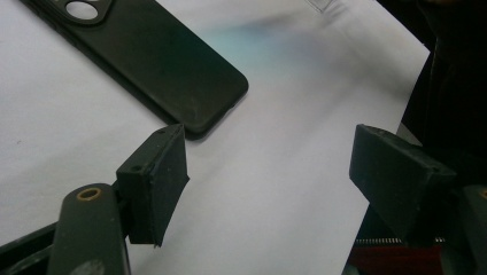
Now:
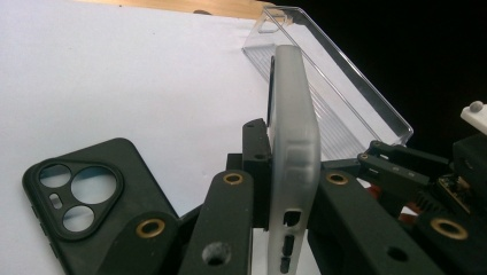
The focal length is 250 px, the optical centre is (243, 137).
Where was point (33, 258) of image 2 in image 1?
[51, 45]
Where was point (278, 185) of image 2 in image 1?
moved
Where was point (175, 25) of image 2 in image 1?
out of view
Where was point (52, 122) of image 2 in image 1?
out of view
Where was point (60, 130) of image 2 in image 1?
out of view
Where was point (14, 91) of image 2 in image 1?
out of view
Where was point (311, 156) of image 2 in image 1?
moved
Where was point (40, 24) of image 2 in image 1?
out of view
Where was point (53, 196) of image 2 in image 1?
out of view
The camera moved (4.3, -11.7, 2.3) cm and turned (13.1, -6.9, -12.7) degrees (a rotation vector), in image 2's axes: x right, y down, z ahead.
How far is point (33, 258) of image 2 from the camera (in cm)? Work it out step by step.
Match in image 1: (51, 45)
Lens distortion: small
Without the rotation = (51, 45) rotated by (-13.1, 6.9, 12.7) degrees = (120, 79)
Shift in y = 79 - 258 = -179 px
Pixels from centre = 79 - 137 = -58 px
Depth = (focal length · move down - pixels from centre · move ahead) / shift = (250 · (-11.7) - (-58) · 2.3) / (-179) = (-2925 - (-133.4)) / (-179) = -2791.6 / (-179) = 15.6 cm
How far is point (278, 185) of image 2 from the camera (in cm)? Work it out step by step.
Match in image 1: it moved, so can't triangulate
Depth ≈ 7.4 cm
